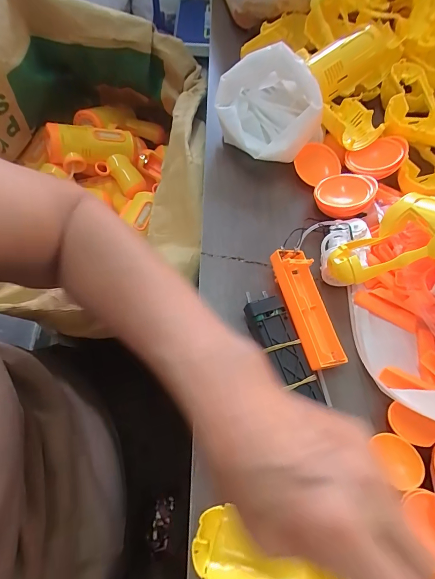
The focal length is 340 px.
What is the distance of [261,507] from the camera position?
0.456 feet

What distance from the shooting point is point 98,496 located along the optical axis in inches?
11.43

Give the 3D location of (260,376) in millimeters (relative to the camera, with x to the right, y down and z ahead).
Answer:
(23, 46, 181)

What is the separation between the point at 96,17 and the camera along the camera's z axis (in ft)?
1.599

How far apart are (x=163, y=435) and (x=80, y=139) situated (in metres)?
0.455

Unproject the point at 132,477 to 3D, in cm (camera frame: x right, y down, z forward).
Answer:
(-9.4, 20.7, 37.7)

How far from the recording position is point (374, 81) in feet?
1.497

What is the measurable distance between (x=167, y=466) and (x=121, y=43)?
0.615 m

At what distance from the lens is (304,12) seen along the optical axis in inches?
19.01

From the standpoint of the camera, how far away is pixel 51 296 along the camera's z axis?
1.114 feet

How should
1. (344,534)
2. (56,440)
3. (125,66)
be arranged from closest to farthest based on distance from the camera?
(344,534) < (56,440) < (125,66)

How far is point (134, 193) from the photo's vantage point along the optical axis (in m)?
0.546

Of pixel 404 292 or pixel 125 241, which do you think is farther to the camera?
pixel 404 292

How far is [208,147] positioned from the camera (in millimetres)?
428

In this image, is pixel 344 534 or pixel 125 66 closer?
pixel 344 534

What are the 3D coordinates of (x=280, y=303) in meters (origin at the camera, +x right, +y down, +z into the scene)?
(0.055, 0.012, 0.296)

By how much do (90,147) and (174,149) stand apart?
0.178 m

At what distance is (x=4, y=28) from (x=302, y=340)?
20.84 inches

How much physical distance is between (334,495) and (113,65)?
0.656 m

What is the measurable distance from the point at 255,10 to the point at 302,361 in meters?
0.503

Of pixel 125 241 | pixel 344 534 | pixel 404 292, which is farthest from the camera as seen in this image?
pixel 404 292

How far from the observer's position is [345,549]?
0.406 ft

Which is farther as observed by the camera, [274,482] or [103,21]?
[103,21]
